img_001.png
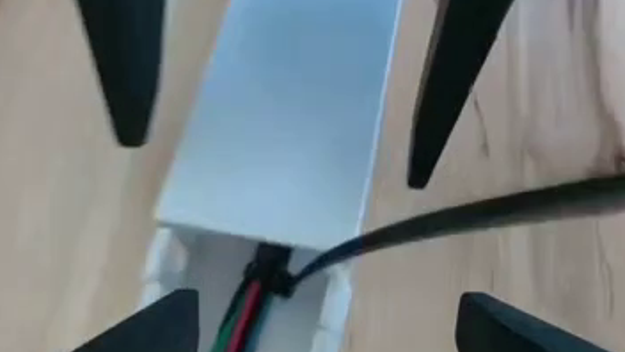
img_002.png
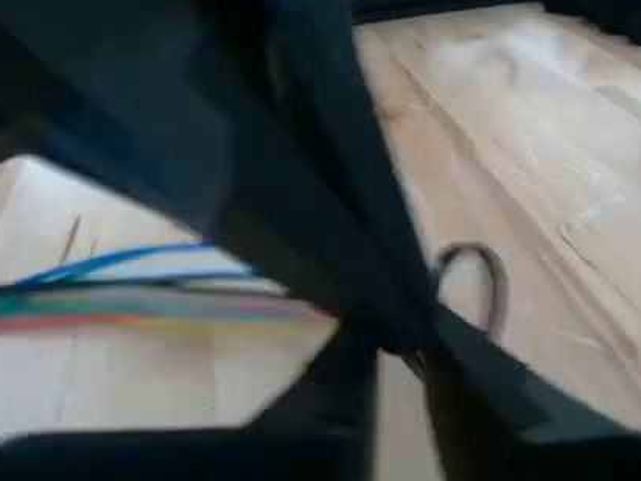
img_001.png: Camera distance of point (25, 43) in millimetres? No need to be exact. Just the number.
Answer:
234
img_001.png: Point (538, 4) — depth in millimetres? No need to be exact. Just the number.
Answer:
242
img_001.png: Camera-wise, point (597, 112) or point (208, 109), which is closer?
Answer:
point (208, 109)
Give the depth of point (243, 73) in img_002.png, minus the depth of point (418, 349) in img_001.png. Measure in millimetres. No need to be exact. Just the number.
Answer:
-119
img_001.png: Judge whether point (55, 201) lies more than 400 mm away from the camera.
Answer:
No
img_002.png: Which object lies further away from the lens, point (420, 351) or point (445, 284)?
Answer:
point (445, 284)
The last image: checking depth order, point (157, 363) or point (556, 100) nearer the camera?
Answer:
point (157, 363)
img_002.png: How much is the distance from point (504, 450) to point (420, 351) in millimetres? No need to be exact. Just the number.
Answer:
33
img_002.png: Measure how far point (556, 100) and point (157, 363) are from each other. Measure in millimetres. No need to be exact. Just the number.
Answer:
238
